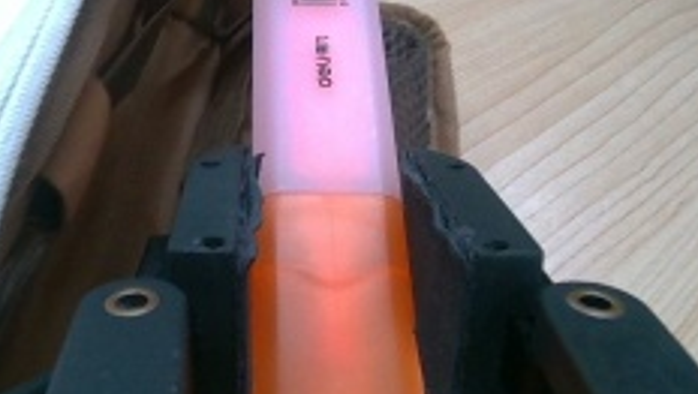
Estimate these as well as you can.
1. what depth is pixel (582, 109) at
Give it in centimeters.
27.5 cm
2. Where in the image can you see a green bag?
green bag not visible
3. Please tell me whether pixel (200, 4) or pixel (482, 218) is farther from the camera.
pixel (200, 4)
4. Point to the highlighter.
(329, 154)
